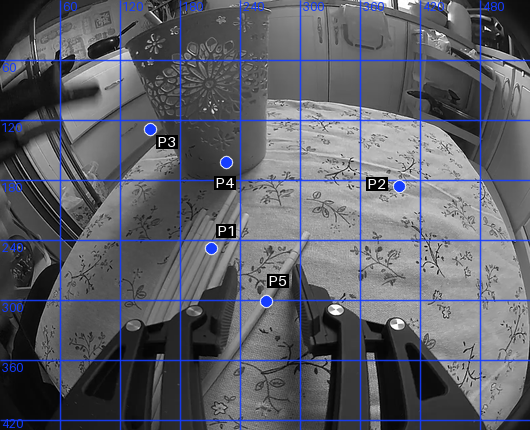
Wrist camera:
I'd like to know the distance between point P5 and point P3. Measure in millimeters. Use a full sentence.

The estimated distance from point P3 to point P5 is 1491 millimetres.

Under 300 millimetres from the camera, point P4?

Yes.

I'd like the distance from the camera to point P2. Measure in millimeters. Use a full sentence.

The camera sees point P2 at a depth of 171 millimetres.

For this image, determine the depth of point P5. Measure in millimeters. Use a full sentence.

From the viewpoint of this photo, point P5 is 115 millimetres away.

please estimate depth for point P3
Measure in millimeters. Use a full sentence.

From the lens, point P3 is about 1189 millimetres away.

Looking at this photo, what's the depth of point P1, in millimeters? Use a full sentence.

The distance between the lens and point P1 is 146 millimetres.

